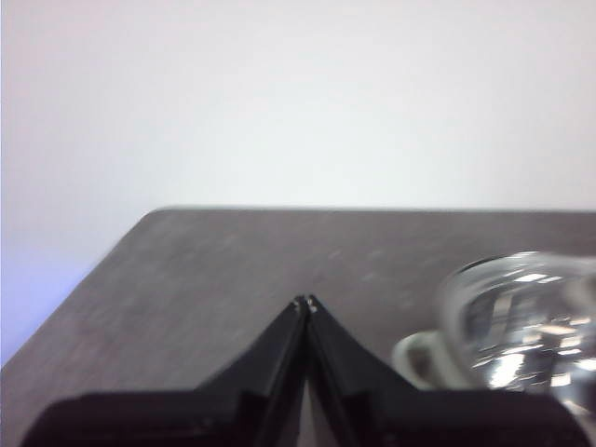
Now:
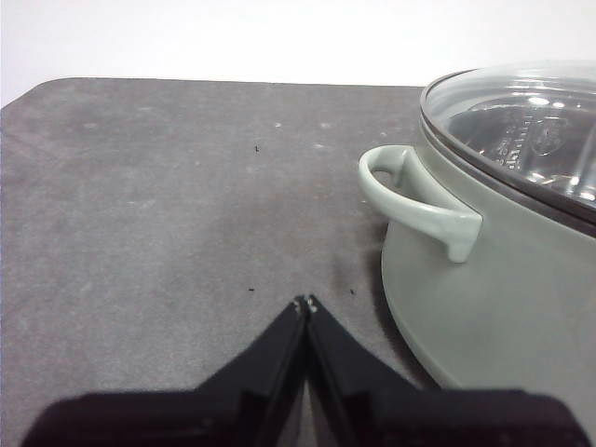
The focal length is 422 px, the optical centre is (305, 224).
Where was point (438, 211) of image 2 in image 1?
hidden
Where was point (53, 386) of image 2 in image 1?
out of view
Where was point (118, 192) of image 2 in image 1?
[213, 324]
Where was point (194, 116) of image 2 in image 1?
[267, 247]
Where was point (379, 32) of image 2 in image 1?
[421, 168]
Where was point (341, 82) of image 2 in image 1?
[389, 206]
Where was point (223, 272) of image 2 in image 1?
hidden
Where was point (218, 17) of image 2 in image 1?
[287, 161]
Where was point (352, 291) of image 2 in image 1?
hidden
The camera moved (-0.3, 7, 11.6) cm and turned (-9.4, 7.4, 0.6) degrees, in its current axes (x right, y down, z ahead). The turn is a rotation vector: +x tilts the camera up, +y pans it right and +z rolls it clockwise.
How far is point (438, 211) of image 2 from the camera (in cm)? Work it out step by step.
Same point in image 1: hidden, so can't triangulate
Depth by eye ≈ 17.8 cm
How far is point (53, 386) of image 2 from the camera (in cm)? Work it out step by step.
Same point in image 1: out of view, so can't triangulate
Depth by eye ≈ 23.4 cm
